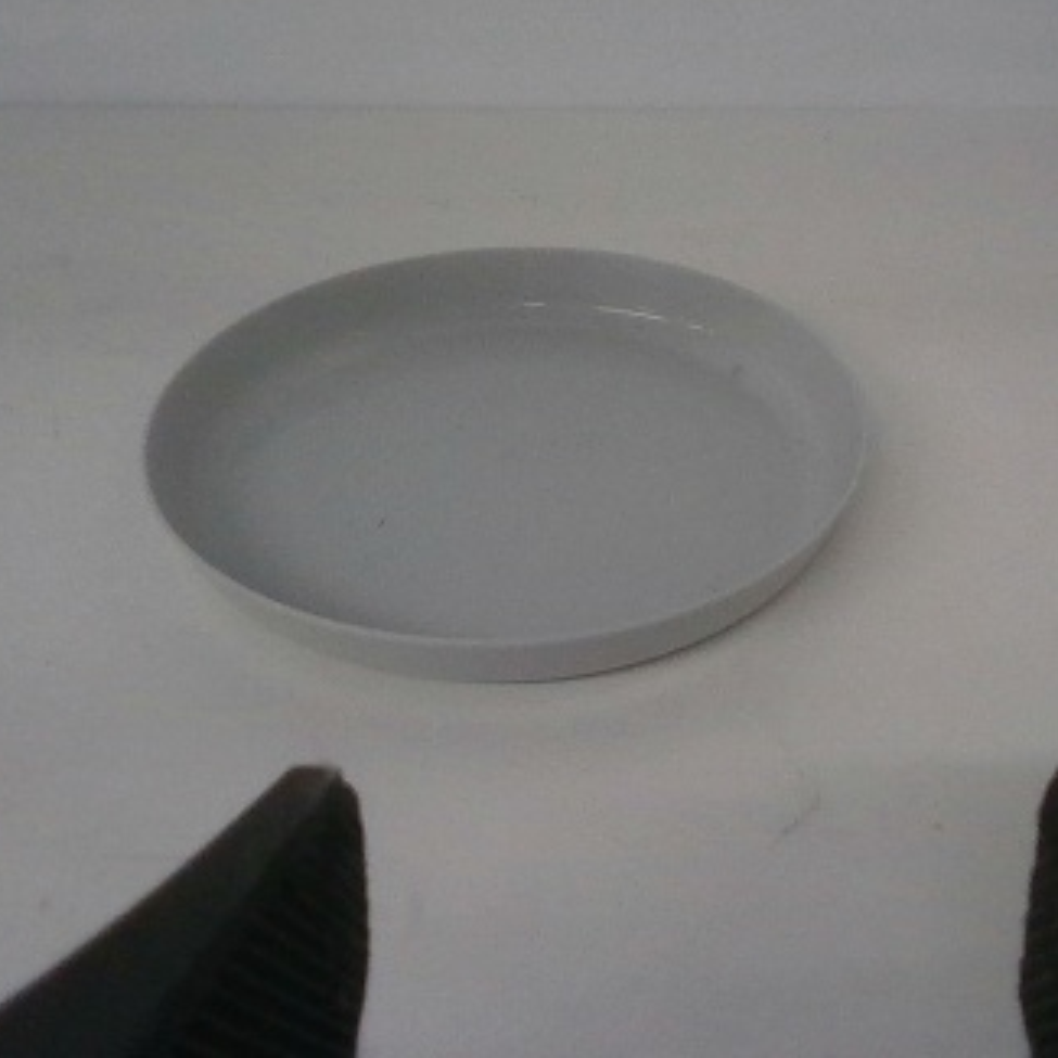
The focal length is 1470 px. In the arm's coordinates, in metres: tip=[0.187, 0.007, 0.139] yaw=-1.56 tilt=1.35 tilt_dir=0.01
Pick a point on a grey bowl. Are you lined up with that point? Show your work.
Grey bowl: at (509, 457)
Spot straight below the gripper: below the image
Error right in the image ≈ -0.041 m
Error up in the image ≈ 0.261 m
Image right, in the arm's axes = (cos(yaw), sin(yaw)) = (cos(-1.56), sin(-1.56)) = (0.011, -1.000)
Image up, in the arm's axes = (-sin(yaw), cos(yaw)) = (1.000, 0.011)
Move = error right × image right + error up × image up = -0.041 × (0.011, -1.000) + 0.261 × (1.000, 0.011) = (0.261, 0.044) m
Target = tip + move = (0.187, 0.007) + (0.261, 0.044) = (0.448, 0.051) m
Length of the move = √(0.261² + 0.044²) = 0.265 m
Lined up (within 0.02 m)? 0.265 ≥ 0.02, so no
